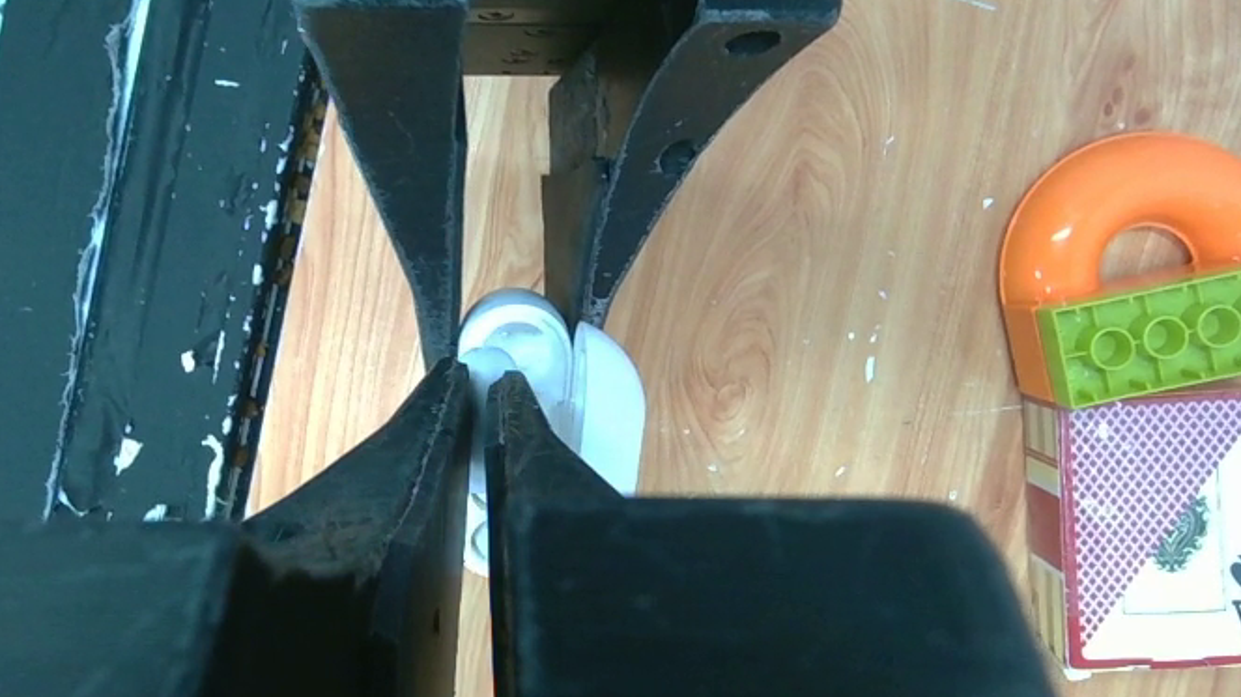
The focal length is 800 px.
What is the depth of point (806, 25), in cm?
10.5
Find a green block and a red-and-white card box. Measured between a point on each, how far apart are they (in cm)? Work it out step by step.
Green block: at (1210, 327), depth ~ 24.8 cm
Red-and-white card box: at (1150, 505), depth ~ 25.8 cm
Gap across the image ~ 5.9 cm
Depth gap = 25.8 - 24.8 = 1.0 cm
Total distance = sqrt(gap across the image**2 + depth gap**2) = sqrt(5.9**2 + 1.0**2) = 6.0 cm
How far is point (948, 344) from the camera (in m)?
0.280
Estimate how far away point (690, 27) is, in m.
0.105
